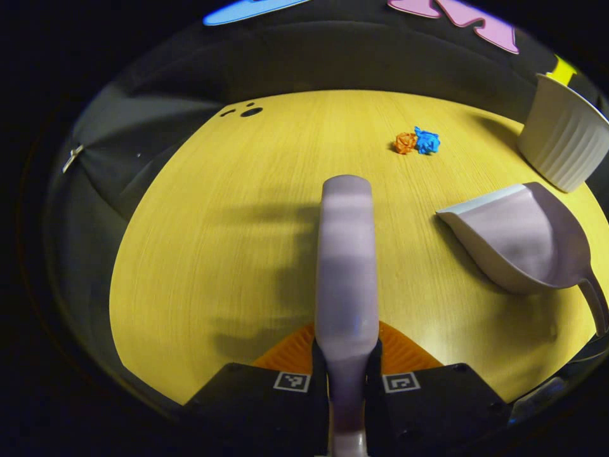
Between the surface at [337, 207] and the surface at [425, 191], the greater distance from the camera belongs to the surface at [425, 191].
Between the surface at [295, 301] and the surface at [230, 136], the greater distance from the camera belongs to the surface at [230, 136].
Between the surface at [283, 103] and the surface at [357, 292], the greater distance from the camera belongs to the surface at [283, 103].
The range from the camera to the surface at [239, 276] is 18.3 cm.
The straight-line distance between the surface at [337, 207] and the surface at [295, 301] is 9.5 cm.
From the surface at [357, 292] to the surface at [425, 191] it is 17.3 cm.
